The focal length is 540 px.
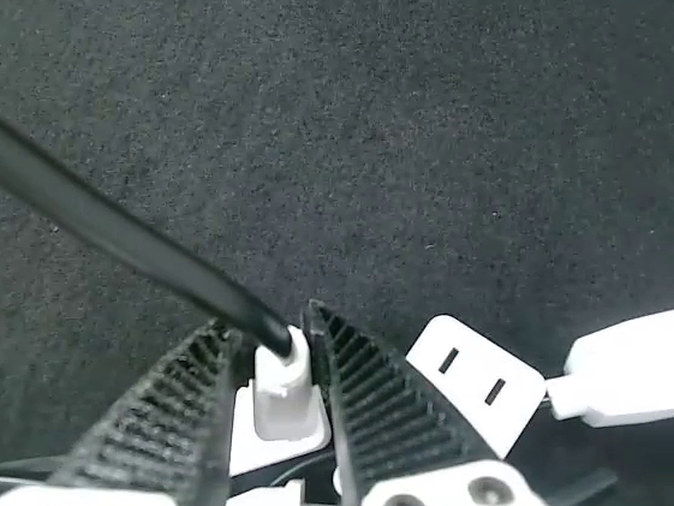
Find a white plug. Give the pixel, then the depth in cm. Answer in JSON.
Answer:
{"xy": [281, 390], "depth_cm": 11.6}

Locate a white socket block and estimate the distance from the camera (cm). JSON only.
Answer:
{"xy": [475, 376], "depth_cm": 12.6}

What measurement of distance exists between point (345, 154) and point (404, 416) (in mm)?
98

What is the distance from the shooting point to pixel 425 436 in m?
0.090

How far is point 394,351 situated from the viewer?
0.112 meters

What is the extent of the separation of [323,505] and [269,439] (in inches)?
1.02

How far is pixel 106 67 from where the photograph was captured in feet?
0.643

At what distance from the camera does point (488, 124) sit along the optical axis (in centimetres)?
16.9

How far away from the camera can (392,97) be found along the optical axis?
176 mm

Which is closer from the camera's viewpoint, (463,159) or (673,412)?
(673,412)

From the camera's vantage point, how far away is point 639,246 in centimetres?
15.3

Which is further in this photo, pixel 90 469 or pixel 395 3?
pixel 395 3

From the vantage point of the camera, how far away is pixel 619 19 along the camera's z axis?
0.573 ft

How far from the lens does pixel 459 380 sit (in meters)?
0.126

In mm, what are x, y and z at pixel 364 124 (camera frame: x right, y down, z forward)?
(9, -41, 175)

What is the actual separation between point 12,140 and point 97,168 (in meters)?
0.130

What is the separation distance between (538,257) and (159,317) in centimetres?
11.2

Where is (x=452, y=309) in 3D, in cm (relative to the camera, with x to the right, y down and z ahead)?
(3.2, 1.6, 15.4)
